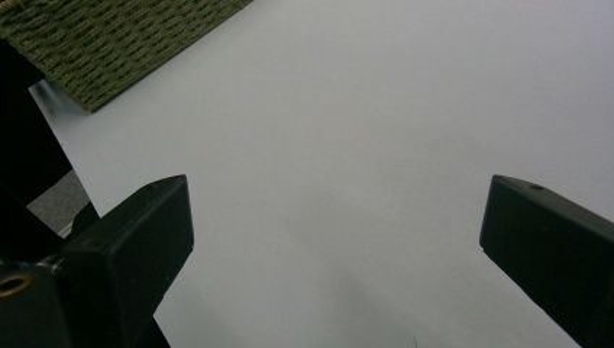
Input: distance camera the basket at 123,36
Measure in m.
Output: 0.359 meters, roughly.
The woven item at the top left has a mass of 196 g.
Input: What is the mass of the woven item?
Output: The woven item has a mass of 196 g.
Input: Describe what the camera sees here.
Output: Two dark gripper fingers reach in from the left and right over a plain, pale surface that is mostly bare. Part of a greenish-brown woven item shows at the top left, and past the surface's left edge there are dark areas and a small patch of grey.
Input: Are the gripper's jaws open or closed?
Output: Open.
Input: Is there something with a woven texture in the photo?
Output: Yes, there is.
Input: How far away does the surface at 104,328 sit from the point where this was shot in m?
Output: I'd say 0.060 meters.
